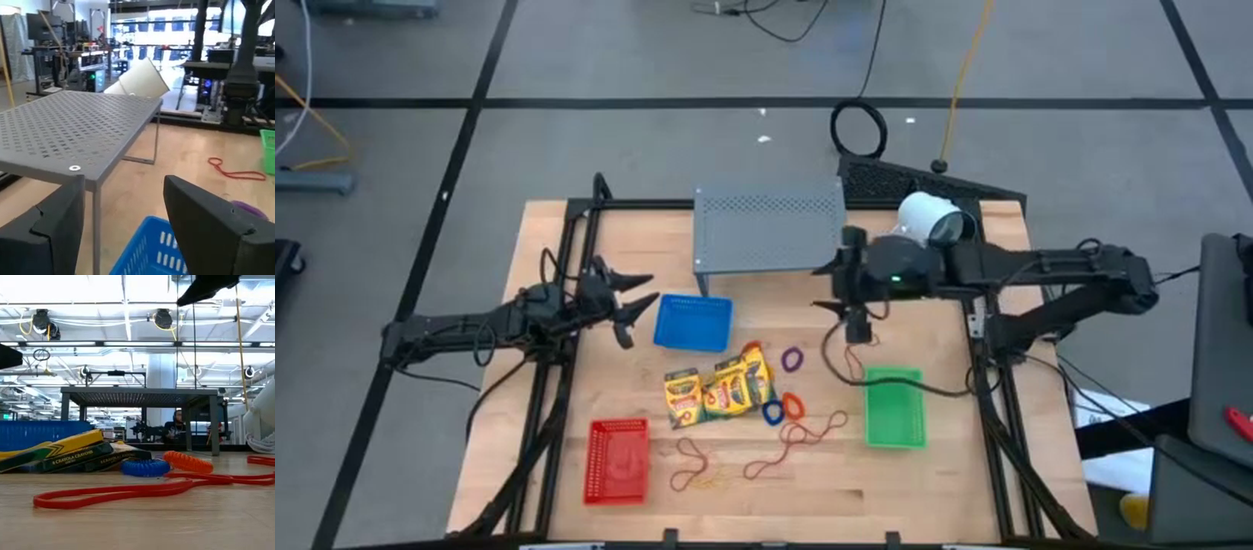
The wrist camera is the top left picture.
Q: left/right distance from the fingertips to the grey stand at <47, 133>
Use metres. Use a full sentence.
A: The arm's lateral step to align the jaws with the grey stand at <47, 133> is 0.08 m left.
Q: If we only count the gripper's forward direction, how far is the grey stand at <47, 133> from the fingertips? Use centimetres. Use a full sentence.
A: The gripper's remaining advance to be level with the grey stand at <47, 133> is 18 cm.
